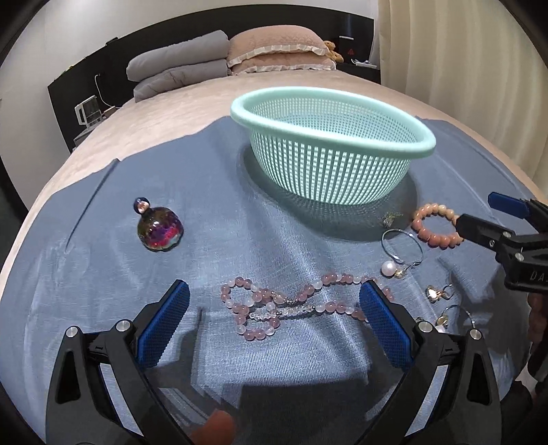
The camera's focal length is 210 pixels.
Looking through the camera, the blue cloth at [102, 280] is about 0.139 m away.
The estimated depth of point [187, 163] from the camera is 0.244 m.
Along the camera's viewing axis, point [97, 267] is 0.148 m out.
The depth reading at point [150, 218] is 0.154 m.
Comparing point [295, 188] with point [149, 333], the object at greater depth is point [295, 188].
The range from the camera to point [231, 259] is 0.150 m.
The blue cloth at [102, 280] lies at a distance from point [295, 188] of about 0.191 m.
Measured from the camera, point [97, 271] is 0.144 m away.
